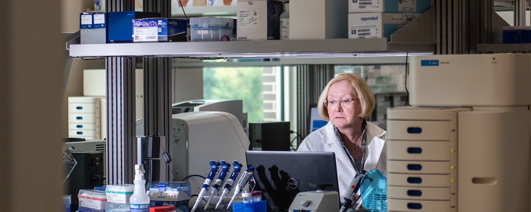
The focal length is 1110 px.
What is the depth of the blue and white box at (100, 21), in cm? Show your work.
Edges: (99, 12), (99, 28)
True size ≈ 5.9 cm
Size in the image = 28 - 12 = 16 px
Depth = focal length * true size / size in the image = 1110 * 5.9 / 16 = 409.3 cm
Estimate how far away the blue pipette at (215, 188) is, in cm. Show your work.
Edges: (224, 160), (207, 210)
True size ≈ 18.9 cm
Size in the image = sqrt((224 - 207)^2 + (210 - 160)^2) = 53 px
Depth = focal length * true size / size in the image = 1110 * 18.9 / 53 = 395.8 cm
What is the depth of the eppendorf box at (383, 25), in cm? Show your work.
Edges: (348, 14), (418, 15)
True size ≈ 23.2 cm
Size in the image = sqrt((418 - 348)^2 + (15 - 14)^2) = 70 px
Depth = focal length * true size / size in the image = 1110 * 23.2 / 70 = 367.9 cm
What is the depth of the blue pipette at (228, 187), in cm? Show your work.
Edges: (236, 160), (216, 208)
True size ≈ 18.7 cm
Size in the image = sqrt((236 - 216)^2 + (208 - 160)^2) = 52 px
Depth = focal length * true size / size in the image = 1110 * 18.7 / 52 = 399.2 cm
